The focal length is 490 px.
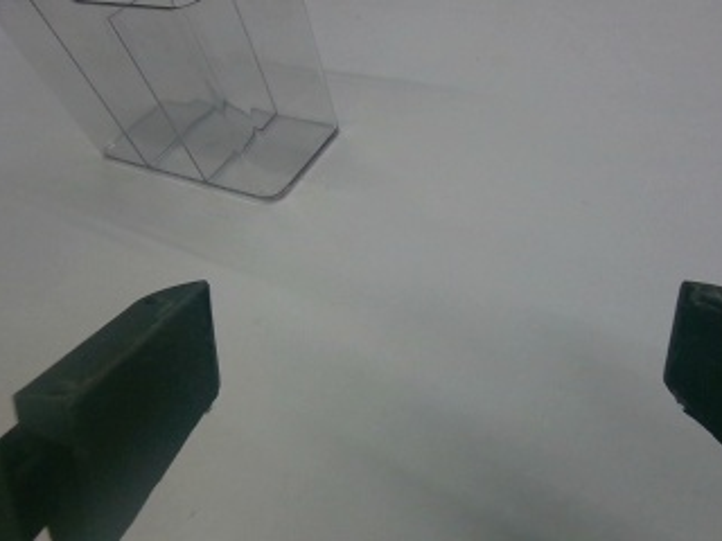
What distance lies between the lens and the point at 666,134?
20.0 centimetres

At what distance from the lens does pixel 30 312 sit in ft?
0.705

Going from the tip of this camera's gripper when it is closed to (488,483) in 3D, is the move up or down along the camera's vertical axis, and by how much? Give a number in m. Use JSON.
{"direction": "down", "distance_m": 0.052}

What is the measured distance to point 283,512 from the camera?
0.140 metres

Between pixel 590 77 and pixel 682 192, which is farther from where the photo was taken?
pixel 590 77

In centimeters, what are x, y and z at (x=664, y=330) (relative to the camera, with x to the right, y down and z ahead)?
(9.5, 1.9, 14.7)

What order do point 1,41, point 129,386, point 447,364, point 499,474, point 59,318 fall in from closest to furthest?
point 129,386 < point 499,474 < point 447,364 < point 59,318 < point 1,41

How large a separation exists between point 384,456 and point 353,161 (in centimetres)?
14.1

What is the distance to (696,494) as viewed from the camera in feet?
0.388

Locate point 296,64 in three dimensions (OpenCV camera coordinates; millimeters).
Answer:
(-28, -91, 217)

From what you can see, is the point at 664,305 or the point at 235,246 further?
the point at 235,246

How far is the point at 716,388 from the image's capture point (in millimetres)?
76

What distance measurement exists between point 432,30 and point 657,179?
0.178 m

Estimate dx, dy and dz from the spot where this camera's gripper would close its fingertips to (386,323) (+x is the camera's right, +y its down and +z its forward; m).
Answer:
(-0.007, 0.012, 0.060)

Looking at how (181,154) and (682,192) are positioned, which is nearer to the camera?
(682,192)

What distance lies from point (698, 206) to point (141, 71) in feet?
0.717

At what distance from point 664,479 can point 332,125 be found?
204 mm

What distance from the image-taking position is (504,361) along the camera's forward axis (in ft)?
0.502

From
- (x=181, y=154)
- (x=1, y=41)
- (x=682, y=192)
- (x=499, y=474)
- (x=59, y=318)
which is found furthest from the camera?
(x=1, y=41)

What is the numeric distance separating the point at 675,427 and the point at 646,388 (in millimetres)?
13

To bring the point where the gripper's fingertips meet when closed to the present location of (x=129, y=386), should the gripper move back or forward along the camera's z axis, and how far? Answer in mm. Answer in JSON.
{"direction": "back", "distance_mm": 43}

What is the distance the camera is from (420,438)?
0.144 metres

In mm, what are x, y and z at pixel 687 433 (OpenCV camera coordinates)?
(89, 45, 127)

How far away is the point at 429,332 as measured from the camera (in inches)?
6.53

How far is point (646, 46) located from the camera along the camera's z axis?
243mm

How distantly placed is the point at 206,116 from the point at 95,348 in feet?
0.507

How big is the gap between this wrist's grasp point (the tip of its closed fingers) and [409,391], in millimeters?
53
